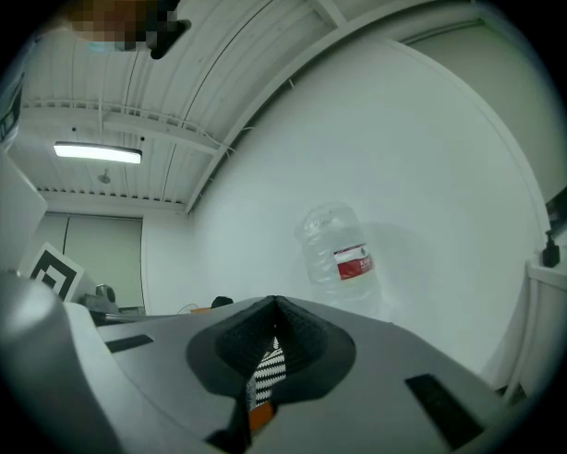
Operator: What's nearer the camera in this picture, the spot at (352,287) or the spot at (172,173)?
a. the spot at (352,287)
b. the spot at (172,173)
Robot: a
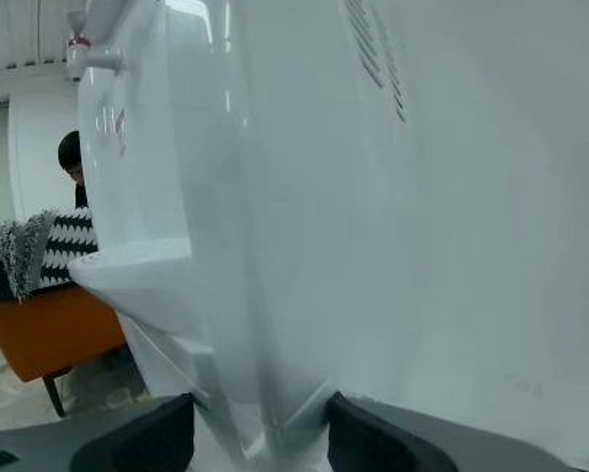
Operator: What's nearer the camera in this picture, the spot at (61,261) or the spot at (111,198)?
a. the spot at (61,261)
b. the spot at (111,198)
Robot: b
